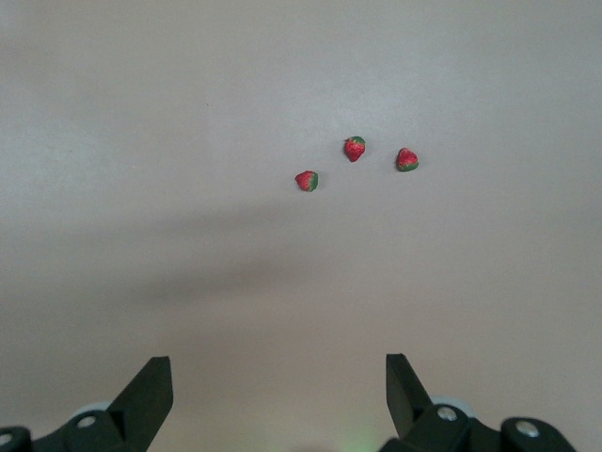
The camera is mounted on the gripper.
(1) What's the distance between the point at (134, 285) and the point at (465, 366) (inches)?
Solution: Roughly 24.4 in.
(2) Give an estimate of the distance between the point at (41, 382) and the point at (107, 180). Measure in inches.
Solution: Roughly 15.9 in.
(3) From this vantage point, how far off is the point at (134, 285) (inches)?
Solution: Roughly 25.2 in.
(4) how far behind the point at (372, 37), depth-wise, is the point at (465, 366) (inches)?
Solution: Roughly 4.5 in.
